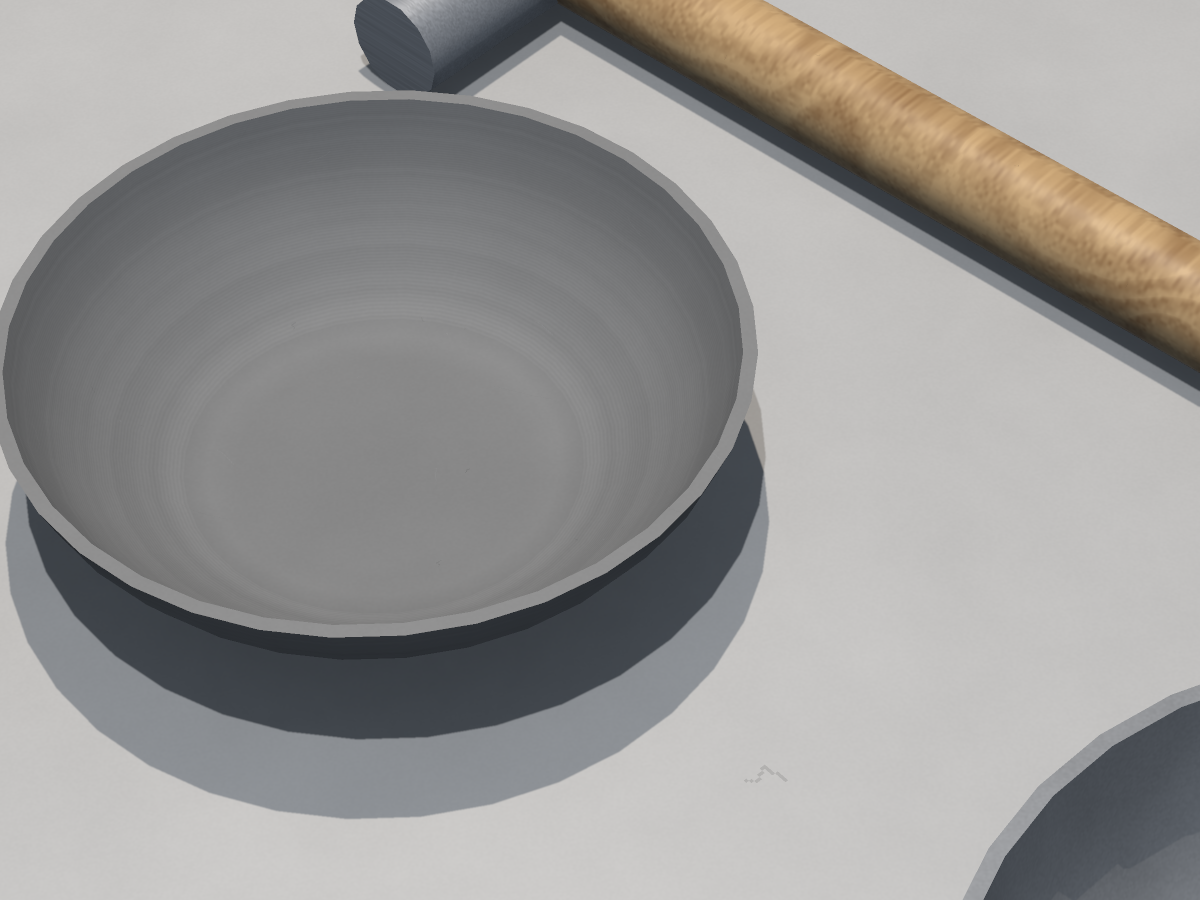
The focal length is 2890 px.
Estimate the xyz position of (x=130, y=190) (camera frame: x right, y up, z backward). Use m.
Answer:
(-0.100, 0.055, -0.615)

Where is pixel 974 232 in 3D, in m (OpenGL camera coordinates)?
(0.084, 0.049, -0.644)

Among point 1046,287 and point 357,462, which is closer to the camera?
point 357,462

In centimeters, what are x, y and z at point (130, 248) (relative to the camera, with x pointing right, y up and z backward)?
(-10.0, 4.3, -61.7)

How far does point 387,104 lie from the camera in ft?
2.069

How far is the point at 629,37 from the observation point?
2.270 feet

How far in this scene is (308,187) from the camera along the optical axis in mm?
635

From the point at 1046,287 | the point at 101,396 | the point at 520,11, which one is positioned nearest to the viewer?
the point at 101,396

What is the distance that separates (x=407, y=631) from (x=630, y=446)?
0.090 meters

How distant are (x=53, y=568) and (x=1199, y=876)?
0.239 m

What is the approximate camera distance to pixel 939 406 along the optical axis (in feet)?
2.044

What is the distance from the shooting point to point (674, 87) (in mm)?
695

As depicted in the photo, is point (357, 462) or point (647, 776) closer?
point (647, 776)

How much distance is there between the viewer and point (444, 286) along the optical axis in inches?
25.02

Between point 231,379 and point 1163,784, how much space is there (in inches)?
8.98

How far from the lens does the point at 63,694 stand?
570 mm

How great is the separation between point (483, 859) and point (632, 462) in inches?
3.79

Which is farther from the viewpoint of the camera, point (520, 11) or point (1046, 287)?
point (520, 11)

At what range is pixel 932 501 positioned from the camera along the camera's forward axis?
0.604m

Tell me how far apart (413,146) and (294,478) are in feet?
0.271

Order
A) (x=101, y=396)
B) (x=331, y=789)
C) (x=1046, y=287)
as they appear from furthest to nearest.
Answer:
(x=1046, y=287) > (x=101, y=396) > (x=331, y=789)

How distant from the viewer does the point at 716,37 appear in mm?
674

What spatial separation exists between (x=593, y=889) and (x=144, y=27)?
0.276 m
